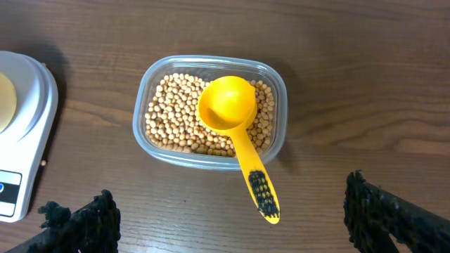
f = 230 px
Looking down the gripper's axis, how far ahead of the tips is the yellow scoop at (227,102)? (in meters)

around 0.179 metres

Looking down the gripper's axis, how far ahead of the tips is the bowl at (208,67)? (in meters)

around 0.191 metres

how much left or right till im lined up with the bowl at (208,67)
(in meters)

left by 0.017 metres

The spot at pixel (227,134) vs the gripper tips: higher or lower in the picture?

higher

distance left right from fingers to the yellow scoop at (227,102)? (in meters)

right by 0.004 metres

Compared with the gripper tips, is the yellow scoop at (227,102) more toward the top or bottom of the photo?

top

